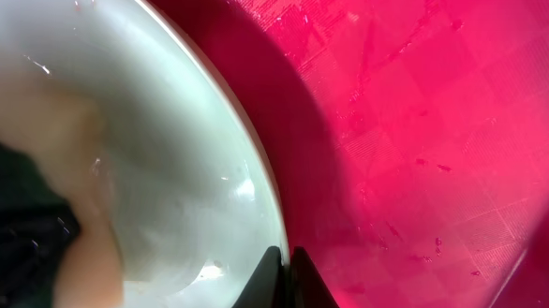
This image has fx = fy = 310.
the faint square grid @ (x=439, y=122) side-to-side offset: right: 3.8 cm
